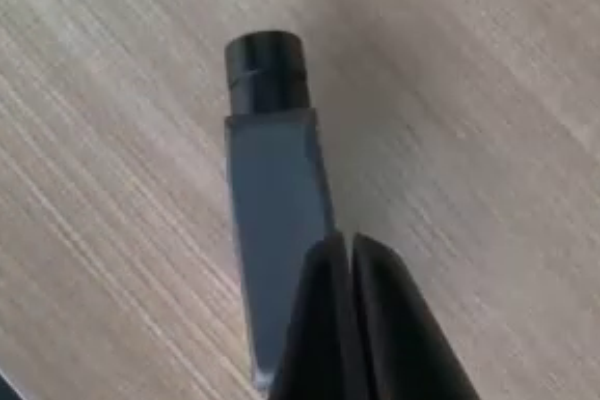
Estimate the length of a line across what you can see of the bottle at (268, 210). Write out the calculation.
Physical size ≈ 3.3 cm
Endpoints: (234, 215), (330, 202)
Size in the image = √((330 - 234)² + (215 - 202)²) = 97 px
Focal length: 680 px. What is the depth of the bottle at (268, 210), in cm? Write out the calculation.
Distance = focal length · physical size / size in the image = 680 · 3.3 / 97 = 23.1 cm
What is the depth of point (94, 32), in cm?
30.0
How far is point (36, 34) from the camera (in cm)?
30.1
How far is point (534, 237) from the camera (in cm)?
29.1
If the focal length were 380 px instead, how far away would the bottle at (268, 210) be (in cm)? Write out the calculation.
Distance = focal length · physical size / size in the image = 380 · 3.3 / 97 = 12.9 cm
